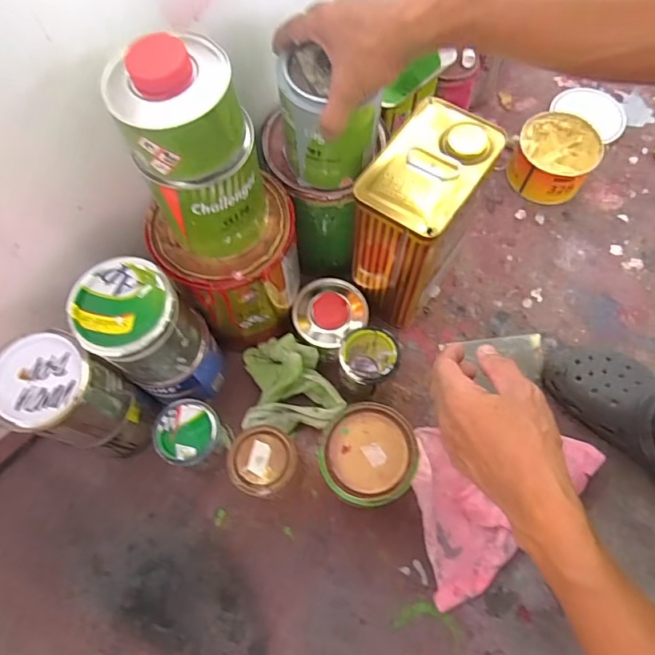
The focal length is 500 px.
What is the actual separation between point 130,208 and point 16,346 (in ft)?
0.610

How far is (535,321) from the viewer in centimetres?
72.6

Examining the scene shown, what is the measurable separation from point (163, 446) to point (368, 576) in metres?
0.293

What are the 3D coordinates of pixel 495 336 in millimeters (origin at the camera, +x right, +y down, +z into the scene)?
(242, 13, 715)

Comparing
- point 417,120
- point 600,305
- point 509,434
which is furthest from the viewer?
point 600,305

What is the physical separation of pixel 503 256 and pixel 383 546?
0.458 meters

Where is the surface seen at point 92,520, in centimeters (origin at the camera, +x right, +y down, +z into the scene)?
(-29.9, 24.6, 63.0)

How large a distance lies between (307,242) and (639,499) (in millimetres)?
548

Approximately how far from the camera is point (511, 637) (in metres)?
0.578

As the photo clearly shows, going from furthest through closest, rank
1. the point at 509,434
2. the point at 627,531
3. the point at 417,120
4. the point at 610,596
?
1. the point at 627,531
2. the point at 417,120
3. the point at 509,434
4. the point at 610,596

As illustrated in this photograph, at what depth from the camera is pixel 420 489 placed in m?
0.608

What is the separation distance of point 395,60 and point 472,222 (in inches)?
16.72

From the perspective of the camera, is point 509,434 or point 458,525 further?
point 458,525

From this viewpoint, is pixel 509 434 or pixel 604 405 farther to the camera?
pixel 604 405

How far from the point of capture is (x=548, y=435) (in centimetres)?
34.8

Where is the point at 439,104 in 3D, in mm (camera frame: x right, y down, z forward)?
(125, -249, 552)

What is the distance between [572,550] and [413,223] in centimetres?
31.7

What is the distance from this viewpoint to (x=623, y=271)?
2.483 ft

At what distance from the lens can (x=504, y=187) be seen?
32.20 inches

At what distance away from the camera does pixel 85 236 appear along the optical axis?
0.537 meters

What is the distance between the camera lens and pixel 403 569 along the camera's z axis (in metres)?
0.610

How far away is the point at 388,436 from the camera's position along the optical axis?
0.534 meters

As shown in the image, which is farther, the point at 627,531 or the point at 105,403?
the point at 627,531
